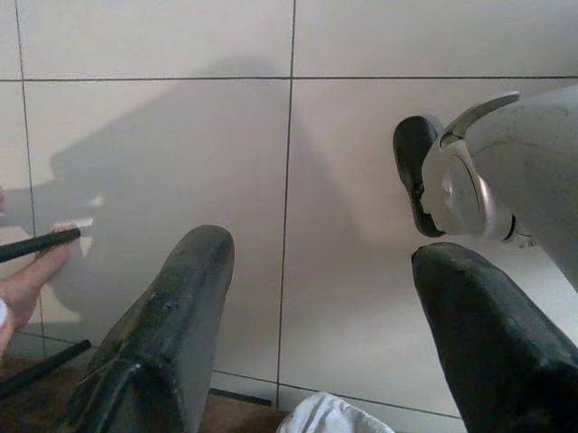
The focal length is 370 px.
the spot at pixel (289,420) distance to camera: 56 centimeters
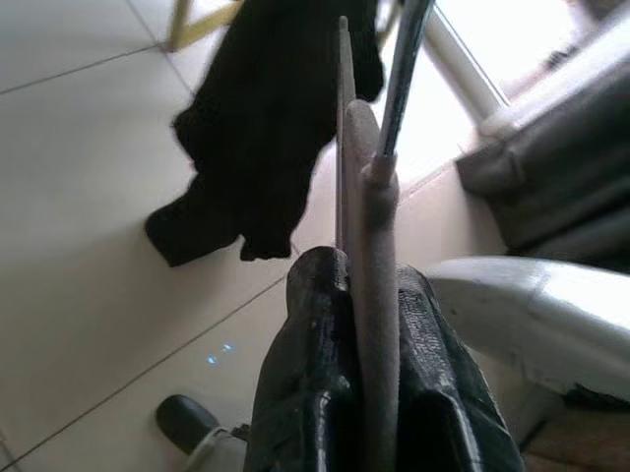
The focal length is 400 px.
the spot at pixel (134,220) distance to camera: 75 centimeters
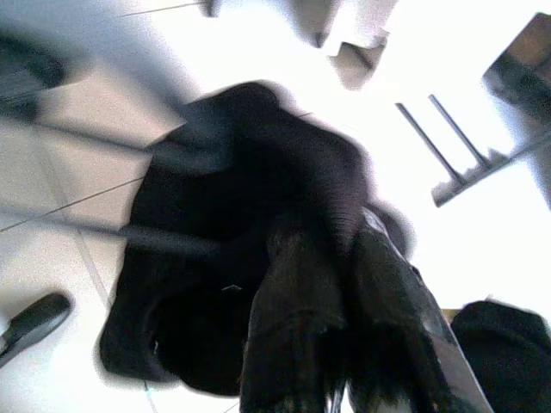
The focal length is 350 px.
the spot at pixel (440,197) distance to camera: 94 centimeters
